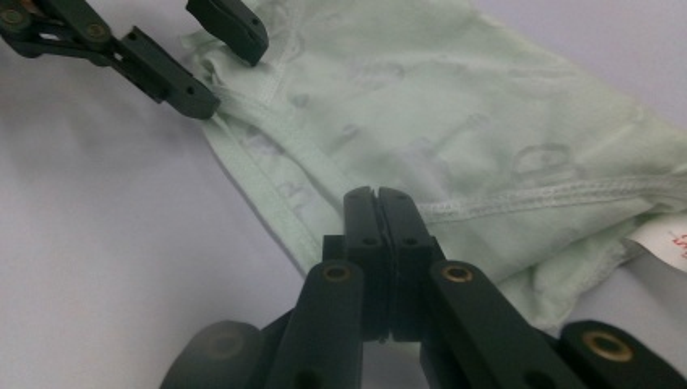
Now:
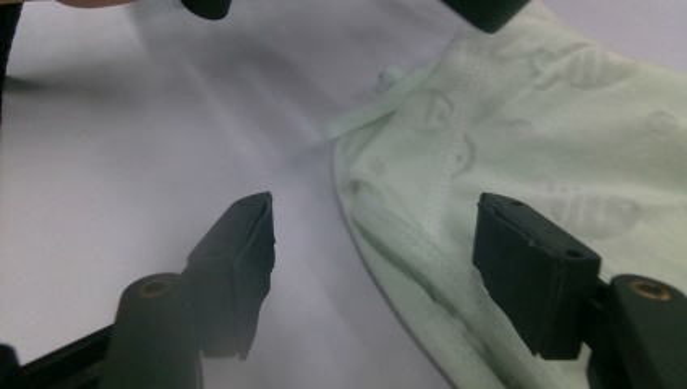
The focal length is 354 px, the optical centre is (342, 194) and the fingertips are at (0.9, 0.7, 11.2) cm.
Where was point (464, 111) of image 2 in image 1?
[295, 14]
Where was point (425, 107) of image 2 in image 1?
[269, 16]
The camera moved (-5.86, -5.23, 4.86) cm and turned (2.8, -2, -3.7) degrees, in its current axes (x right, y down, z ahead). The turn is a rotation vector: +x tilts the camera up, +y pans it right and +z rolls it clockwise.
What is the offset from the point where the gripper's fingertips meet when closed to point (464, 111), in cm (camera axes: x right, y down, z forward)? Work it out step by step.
Match in image 1: (295, 14)
Lens distortion: small
With the camera's turn undone = (295, 14) rotated by (-2.8, 2, 3.7) degrees = (319, 34)
Disparity in x = 319 - 464 = -145 px
Pixels from centre = 319 - 342 = -23 px
Depth = (focal length * move right - pixels from centre * move ahead) / disparity = (354 * (-5.86) - (-23) * 4.86) / (-145) = (-2074.44 - (-111.78)) / (-145) = -1962.66 / (-145) = 13.5 cm
Right of the camera = (x - centre x) * depth / focal length = (464 - 342) * 13.5 / 354 = 4.7 cm
Down from the camera = (y - centre y) * depth / focal length = (111 - 194) * 13.5 / 354 = -3.2 cm
From the fingertips = (right, down, depth) - fingertips = (4.7, -3.2, 13.5) - (0.9, 0.7, 11.2) = (3.8, -3.9, 2.3) cm
Between the fingers? no
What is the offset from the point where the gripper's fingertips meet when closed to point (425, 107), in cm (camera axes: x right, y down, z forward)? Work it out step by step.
Match in image 1: (269, 16)
Lens distortion: small
With the camera's turn undone = (269, 16) rotated by (-2.8, 2, 3.7) degrees = (294, 34)
Disparity in x = 294 - 425 = -131 px
Pixels from centre = 294 - 342 = -48 px
Depth = (focal length * move right - pixels from centre * move ahead) / disparity = (354 * (-5.86) - (-48) * 4.86) / (-131) = (-2074.44 - (-233.28)) / (-131) = -1841.16 / (-131) = 14.1 cm
Right of the camera = (x - centre x) * depth / focal length = (425 - 342) * 14.1 / 354 = 3.3 cm
Down from the camera = (y - centre y) * depth / focal length = (107 - 194) * 14.1 / 354 = -3.5 cm
From the fingertips = (right, down, depth) - fingertips = (3.3, -3.5, 14.1) - (0.9, 0.7, 11.2) = (2.4, -4.2, 2.9) cm
Between the fingers? no
